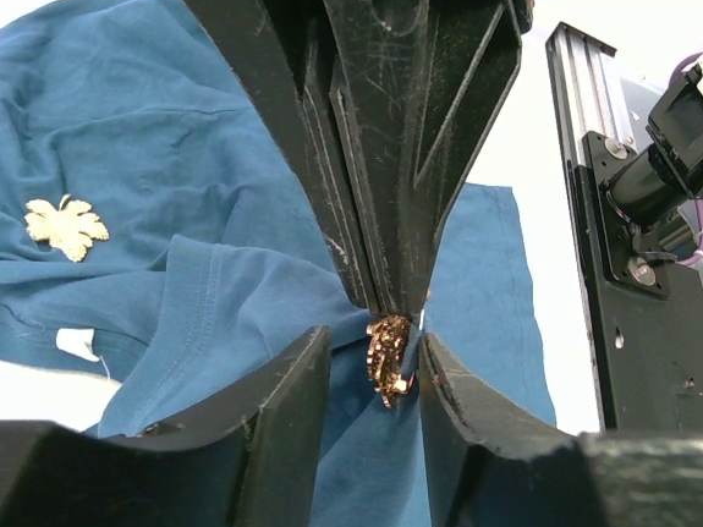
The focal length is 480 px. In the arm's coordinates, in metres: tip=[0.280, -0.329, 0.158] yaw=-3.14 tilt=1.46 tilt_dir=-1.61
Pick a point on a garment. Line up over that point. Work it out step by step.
Garment: pixel (126, 116)
Spot straight below the gripper: (372, 342)
Error right in the picture ≈ -0.136 m
Error up in the picture ≈ 0.189 m
Picture right, in the arm's axes = (cos(yaw), sin(yaw)) = (cos(-3.14), sin(-3.14)) = (-1.000, -0.002)
Picture up, in the arm's axes = (-sin(yaw), cos(yaw)) = (0.002, -1.000)
Move = error right × picture right + error up × picture up = -0.136 × (-1.000, -0.002) + 0.189 × (0.002, -1.000) = (0.136, -0.189) m
New position = tip + move = (0.280, -0.329) + (0.136, -0.189) = (0.416, -0.518) m
Distance to move = √(0.136² + (-0.189)²) = 0.233 m
Lined up already (within 0.02 m)? 0.233 ≥ 0.02, so no
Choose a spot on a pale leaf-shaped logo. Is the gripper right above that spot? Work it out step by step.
Pale leaf-shaped logo: pixel (69, 226)
Spot straight below the gripper: (372, 342)
Error right in the picture ≈ -0.141 m
Error up in the picture ≈ 0.102 m
Picture right, in the arm's axes = (cos(yaw), sin(yaw)) = (cos(-3.14), sin(-3.14)) = (-1.000, -0.002)
Picture up, in the arm's axes = (-sin(yaw), cos(yaw)) = (0.002, -1.000)
Move = error right × picture right + error up × picture up = -0.141 × (-1.000, -0.002) + 0.102 × (0.002, -1.000) = (0.141, -0.102) m
New position = tip + move = (0.280, -0.329) + (0.141, -0.102) = (0.421, -0.431) m
Distance to move = √(0.141² + (-0.102)²) = 0.174 m
Lined up (within 0.02 m)? 0.174 ≥ 0.02, so no
